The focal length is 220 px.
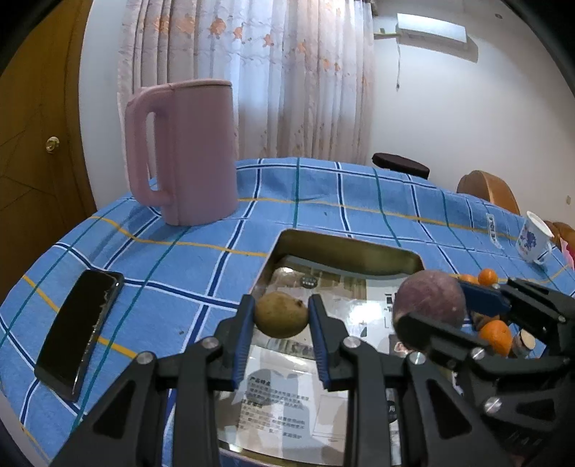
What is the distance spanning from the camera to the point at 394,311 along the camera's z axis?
11.1 centimetres

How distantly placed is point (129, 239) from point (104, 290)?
0.107 m

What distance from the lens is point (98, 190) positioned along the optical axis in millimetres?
644

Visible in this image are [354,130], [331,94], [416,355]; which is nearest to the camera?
[416,355]

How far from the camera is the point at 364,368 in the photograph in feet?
0.208

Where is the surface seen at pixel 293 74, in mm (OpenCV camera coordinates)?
(73, -1060, 1054)

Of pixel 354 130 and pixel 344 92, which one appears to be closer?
pixel 344 92

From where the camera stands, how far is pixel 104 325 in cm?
15.3

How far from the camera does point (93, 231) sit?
23.8cm

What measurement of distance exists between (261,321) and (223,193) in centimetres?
25.7

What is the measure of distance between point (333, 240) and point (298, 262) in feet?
0.152

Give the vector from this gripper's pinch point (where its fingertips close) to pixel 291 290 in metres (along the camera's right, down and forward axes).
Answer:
(0.010, 0.009, 0.082)

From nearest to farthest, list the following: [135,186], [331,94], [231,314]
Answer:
[231,314] → [135,186] → [331,94]

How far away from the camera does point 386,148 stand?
7.104 ft

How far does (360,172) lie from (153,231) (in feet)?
1.251

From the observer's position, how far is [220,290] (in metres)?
0.206

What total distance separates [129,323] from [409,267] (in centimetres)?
28.5

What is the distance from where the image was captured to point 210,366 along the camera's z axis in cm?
6.9

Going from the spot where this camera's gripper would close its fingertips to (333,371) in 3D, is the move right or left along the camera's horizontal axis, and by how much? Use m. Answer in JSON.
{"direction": "right", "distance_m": 0.019}

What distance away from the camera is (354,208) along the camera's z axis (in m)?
0.367

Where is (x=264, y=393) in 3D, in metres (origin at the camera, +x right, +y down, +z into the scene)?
(-0.012, 0.103, 0.127)

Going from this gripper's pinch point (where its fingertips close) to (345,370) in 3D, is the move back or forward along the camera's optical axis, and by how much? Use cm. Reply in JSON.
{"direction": "back", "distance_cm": 6.2}

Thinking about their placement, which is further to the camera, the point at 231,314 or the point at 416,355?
the point at 231,314

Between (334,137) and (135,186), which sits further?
(334,137)

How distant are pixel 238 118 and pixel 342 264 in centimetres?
108.2

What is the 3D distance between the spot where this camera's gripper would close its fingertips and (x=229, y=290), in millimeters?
92

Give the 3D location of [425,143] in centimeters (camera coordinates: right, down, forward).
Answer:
(162.8, -116.0, 189.5)
